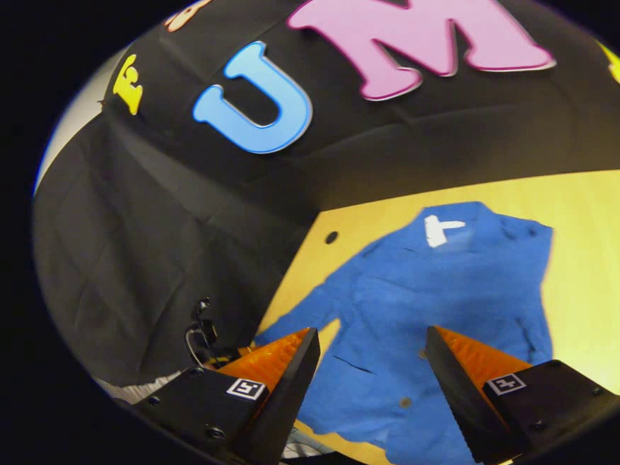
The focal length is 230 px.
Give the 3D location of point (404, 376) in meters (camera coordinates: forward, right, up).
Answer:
(0.284, 0.141, -0.276)

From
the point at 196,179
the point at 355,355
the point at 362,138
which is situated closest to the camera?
the point at 355,355

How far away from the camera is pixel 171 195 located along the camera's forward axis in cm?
79.0

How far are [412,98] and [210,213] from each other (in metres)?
0.840

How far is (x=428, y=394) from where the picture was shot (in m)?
0.229

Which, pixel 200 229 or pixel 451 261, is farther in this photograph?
pixel 200 229

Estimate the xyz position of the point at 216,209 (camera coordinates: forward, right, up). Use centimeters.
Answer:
(87.9, -39.0, 10.6)

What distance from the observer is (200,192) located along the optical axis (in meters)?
0.828

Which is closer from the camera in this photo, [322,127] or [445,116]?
[445,116]

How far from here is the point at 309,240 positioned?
834mm

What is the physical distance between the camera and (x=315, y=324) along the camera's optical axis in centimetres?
52.8

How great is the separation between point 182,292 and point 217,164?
0.725m

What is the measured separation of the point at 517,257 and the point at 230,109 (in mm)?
705

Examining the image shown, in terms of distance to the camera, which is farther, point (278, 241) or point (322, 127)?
point (278, 241)

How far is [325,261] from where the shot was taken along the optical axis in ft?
2.233

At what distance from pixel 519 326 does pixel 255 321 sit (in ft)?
3.977

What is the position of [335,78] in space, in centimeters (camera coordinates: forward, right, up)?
(32.4, 2.4, 32.0)

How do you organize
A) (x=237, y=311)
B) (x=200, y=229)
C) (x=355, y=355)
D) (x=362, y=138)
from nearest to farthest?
(x=355, y=355)
(x=362, y=138)
(x=200, y=229)
(x=237, y=311)

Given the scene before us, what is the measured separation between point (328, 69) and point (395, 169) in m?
0.328

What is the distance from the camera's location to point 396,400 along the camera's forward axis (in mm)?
259

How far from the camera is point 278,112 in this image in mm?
442

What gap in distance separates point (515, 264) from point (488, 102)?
0.333 metres

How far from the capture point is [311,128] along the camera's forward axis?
1.553 feet
